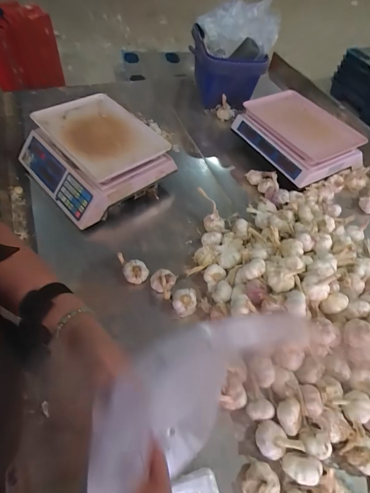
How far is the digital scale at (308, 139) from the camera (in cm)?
90.3
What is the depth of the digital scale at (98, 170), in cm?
77.0
